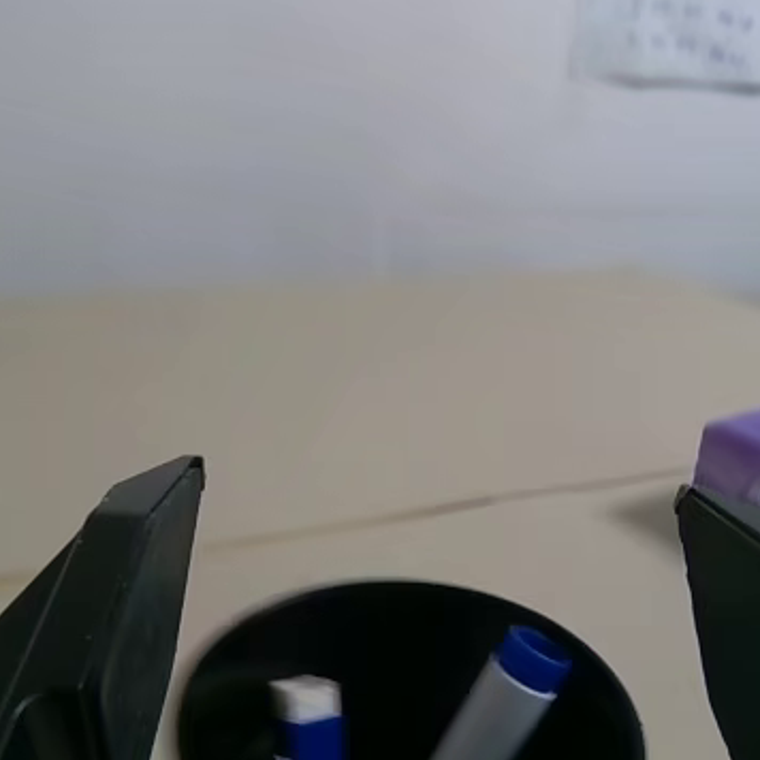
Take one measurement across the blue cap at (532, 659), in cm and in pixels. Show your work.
Actual span ≈ 1.3 cm
Endpoints: (504, 640), (562, 679)
Span in the image = sqrt((562 - 504)^2 + (679 - 640)^2) = 70 px
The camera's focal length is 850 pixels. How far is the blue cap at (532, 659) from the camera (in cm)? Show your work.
Depth = focal length * actual span / span in the image = 850 * 1.3 / 70 = 15.8 cm
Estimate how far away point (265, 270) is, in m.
1.13
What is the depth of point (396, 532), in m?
0.43
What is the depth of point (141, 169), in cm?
101.4
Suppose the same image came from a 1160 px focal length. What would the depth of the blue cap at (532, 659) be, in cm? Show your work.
Depth = focal length * actual span / span in the image = 1160 * 1.3 / 70 = 21.5 cm
